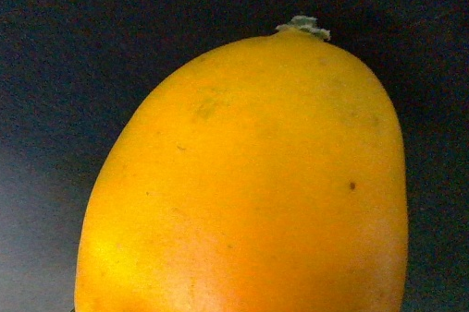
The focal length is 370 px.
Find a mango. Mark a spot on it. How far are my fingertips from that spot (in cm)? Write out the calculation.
Where the fingertips would meet: pixel (226, 293), depth ≈ 10.0 cm
Mango: pixel (253, 245), depth ≈ 5.9 cm
Ahead = object depth − fingertip depth = 5.9 − 10.0 = -4.1 cm
Right of the fingertips ≈ 0.1 cm
Down from the fingertips ≈ -1.7 cm
Straight-line distance = √(ahead² + right² + down²) = √((-4.1)² + 0.1² + (-1.7)²) = 4.4 cm
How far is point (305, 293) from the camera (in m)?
0.06
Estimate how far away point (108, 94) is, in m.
0.11
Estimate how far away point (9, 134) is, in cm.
10.8
